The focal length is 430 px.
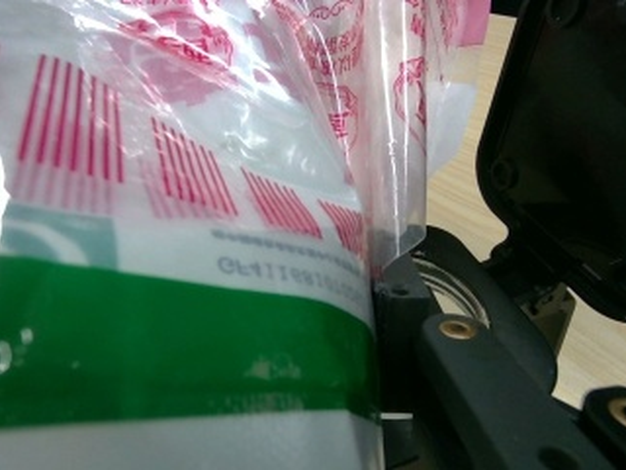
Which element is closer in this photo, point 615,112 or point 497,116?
point 615,112

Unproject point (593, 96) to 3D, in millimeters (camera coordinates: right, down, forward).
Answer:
(67, -33, 100)

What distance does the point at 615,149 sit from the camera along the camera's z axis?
9.7 centimetres

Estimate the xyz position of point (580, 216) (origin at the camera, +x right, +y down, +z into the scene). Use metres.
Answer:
(0.070, -0.005, 0.110)

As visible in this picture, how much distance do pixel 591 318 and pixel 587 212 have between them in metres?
0.13

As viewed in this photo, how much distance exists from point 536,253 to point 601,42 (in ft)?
0.19

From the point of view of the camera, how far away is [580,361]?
19.1 centimetres

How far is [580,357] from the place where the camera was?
192 mm

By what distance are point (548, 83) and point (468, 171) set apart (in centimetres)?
20.0

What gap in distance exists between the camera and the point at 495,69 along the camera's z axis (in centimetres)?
42.0

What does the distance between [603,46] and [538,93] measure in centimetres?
2.2

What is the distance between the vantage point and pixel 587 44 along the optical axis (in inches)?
3.87

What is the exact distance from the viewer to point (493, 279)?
128 millimetres

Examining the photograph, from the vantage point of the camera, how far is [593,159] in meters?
0.10

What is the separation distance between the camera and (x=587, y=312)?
20.9 cm

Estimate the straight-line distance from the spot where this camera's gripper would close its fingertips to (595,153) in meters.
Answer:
0.07

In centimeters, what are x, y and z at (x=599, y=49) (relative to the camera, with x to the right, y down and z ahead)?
(6.6, -4.2, 9.6)

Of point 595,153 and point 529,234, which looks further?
point 529,234

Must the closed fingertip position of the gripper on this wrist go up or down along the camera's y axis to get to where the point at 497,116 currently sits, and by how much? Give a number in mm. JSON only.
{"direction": "up", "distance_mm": 44}

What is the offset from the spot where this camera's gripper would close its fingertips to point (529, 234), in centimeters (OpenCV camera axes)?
(5.5, -0.7, 1.5)

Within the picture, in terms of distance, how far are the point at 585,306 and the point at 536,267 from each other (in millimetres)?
115

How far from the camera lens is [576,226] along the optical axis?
111 mm

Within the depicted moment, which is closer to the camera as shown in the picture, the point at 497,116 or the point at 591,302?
the point at 591,302

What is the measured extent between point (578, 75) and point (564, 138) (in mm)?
16
